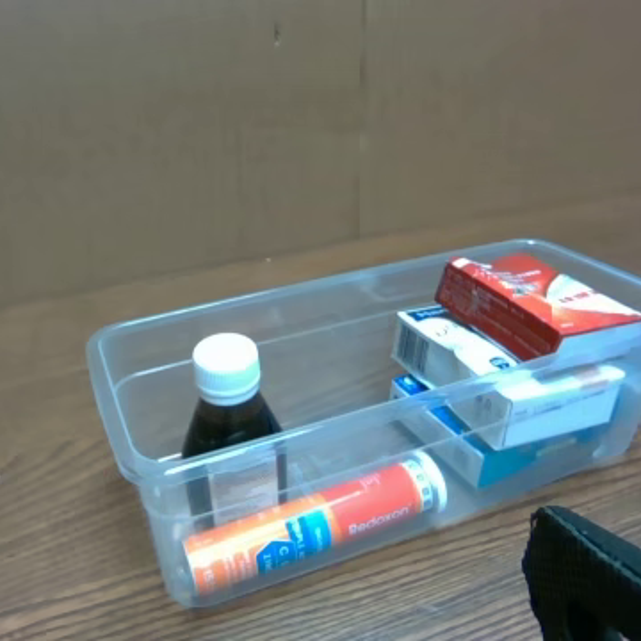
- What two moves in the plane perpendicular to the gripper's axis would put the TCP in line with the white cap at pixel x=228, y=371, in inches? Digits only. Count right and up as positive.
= (-0.3, -2.3)
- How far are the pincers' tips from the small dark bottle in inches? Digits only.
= 6.7
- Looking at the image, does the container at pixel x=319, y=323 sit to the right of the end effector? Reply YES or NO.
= YES
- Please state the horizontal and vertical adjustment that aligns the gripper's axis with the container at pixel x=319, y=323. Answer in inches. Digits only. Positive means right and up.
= (1.8, -3.6)
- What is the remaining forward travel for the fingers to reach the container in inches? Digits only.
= 10.3
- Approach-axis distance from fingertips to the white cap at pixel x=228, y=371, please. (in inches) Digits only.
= 5.8
